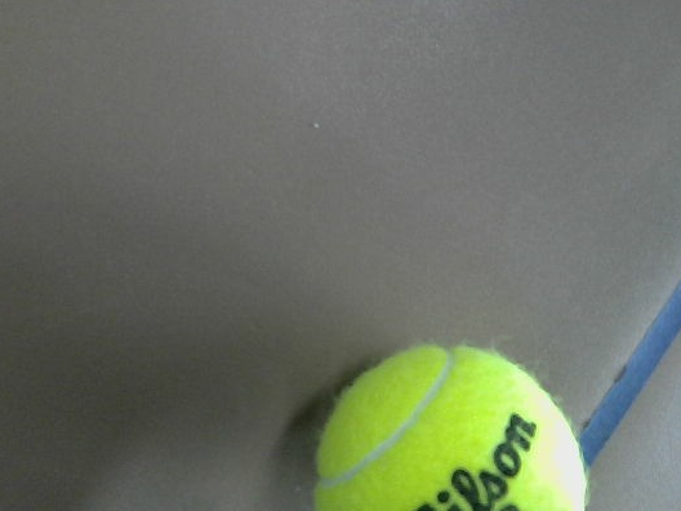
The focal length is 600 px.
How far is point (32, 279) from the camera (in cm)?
16.6
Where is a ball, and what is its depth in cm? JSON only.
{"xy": [443, 434], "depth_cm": 13.2}
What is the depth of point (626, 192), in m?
0.198
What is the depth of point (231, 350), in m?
0.177
